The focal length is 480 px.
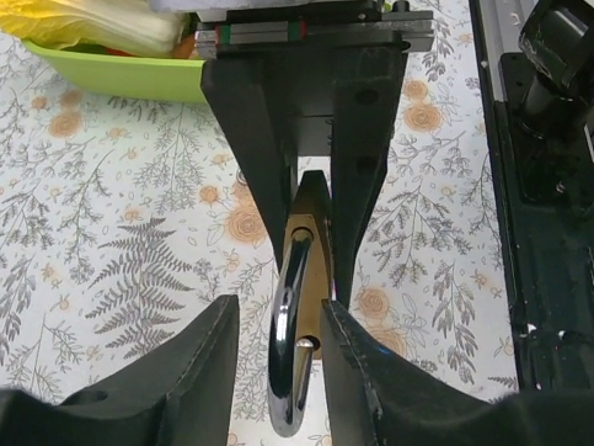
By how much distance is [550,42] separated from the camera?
0.407 meters

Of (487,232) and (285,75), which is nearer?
(285,75)

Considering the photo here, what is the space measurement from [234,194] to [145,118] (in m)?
0.154

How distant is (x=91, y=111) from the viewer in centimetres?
56.4

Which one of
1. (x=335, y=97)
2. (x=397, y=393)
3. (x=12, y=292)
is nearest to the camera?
(x=397, y=393)

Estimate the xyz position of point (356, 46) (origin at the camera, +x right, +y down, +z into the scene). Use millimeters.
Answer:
(18, -55, 155)

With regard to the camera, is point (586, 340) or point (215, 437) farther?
point (586, 340)

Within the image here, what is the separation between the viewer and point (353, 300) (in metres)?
0.423

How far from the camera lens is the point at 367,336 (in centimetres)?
11.0

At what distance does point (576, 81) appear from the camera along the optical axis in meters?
0.408

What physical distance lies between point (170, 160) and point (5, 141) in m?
0.205

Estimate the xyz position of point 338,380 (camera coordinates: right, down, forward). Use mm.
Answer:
(8, 29, 88)

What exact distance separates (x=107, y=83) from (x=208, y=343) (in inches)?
20.00

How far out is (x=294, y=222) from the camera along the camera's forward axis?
0.606 ft

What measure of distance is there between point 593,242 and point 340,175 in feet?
1.165

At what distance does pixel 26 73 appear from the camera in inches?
23.86

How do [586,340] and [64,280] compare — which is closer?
[586,340]

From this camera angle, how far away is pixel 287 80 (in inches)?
6.85

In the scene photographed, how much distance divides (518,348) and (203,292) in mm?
273

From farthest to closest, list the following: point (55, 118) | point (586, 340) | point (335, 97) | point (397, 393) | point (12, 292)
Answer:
point (55, 118) → point (12, 292) → point (586, 340) → point (335, 97) → point (397, 393)

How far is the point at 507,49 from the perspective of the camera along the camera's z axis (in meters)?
0.572

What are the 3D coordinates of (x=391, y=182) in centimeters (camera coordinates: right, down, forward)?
(9.4, -3.9, 48.5)

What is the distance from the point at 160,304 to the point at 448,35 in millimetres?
453
